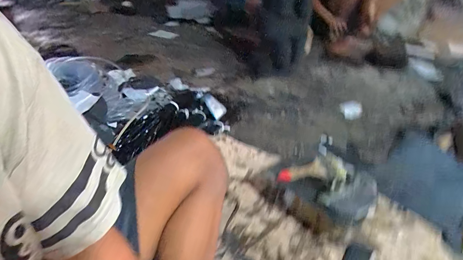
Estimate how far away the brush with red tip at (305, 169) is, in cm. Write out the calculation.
Edge pixels: (277, 174), (327, 171)
Actual size ≈ 12.8 cm
Size in pixels = sqrt((327 - 277)^2 + (174 - 171)^2) = 50 px
Focal length ≈ 260 px
Distance = focal length * actual size / size in pixels = 260 * 12.8 / 50 = 66.6 cm
